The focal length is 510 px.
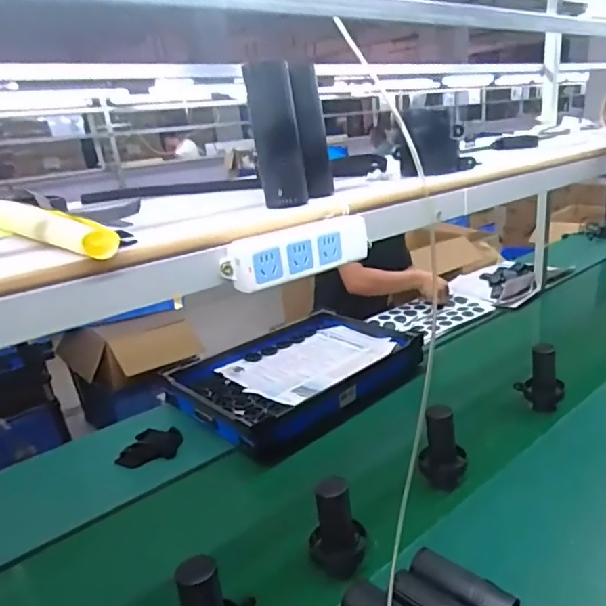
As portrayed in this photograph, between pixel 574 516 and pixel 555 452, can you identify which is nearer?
pixel 574 516

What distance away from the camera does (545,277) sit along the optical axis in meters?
1.986

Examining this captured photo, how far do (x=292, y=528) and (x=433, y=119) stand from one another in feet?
2.607

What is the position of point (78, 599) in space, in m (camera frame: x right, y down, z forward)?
(-0.444, 0.598, 1.077)

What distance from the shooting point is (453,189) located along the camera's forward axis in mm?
744

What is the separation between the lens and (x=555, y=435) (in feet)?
3.438

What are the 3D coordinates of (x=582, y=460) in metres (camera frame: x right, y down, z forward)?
(0.559, 0.313, 0.954)

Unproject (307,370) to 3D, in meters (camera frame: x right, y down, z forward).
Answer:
(0.018, 0.201, 1.520)

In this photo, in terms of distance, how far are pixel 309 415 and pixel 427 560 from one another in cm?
53.3

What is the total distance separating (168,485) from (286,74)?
36.16 inches

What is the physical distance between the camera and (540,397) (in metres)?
1.191

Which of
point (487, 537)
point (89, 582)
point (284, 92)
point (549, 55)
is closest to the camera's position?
point (284, 92)

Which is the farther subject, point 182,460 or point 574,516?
point 182,460

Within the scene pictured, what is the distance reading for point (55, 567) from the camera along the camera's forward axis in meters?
1.052

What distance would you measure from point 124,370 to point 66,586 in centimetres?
154.9

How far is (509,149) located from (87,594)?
52.80 inches

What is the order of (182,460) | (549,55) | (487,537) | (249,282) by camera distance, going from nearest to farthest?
(249,282) < (487,537) < (182,460) < (549,55)

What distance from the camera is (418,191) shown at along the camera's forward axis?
0.710 meters

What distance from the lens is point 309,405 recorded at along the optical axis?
1.260 metres

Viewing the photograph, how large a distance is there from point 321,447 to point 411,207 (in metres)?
0.702

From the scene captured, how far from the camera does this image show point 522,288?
1.952 metres

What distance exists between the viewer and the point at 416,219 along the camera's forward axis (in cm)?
71.5
